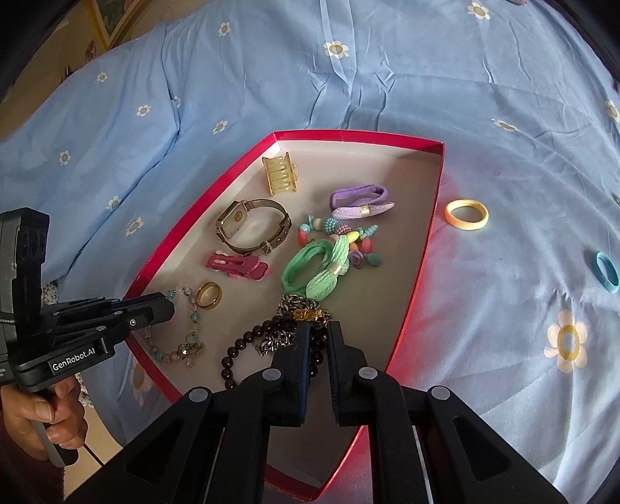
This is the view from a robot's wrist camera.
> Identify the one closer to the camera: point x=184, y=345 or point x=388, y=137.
point x=184, y=345
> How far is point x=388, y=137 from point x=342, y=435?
25.4 centimetres
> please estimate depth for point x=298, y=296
14.9 centimetres
